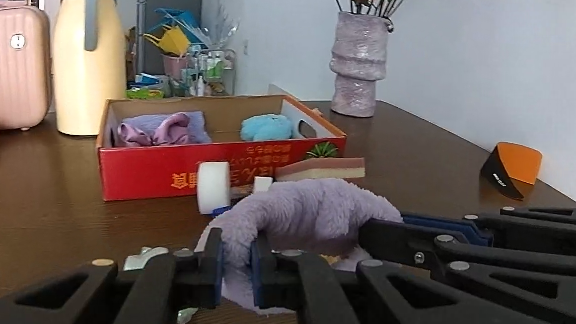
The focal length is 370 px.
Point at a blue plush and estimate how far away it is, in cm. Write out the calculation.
Location: (265, 127)
Opposite edges: (241, 129), (295, 126)
Apparent size = sqrt((295 - 241)^2 + (129 - 126)^2) = 54 px
Physical size ≈ 9.5 cm
Distance from the camera = focal length * physical size / apparent size = 370 * 9.5 / 54 = 65.1 cm
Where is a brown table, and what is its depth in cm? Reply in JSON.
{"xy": [42, 210], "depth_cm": 40.9}
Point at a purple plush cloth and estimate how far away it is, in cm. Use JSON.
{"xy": [310, 210], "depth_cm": 15.0}
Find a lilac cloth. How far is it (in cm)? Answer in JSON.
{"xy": [161, 129], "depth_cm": 53.1}
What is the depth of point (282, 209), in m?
0.14
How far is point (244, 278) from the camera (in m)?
0.12
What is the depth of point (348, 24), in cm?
78.8
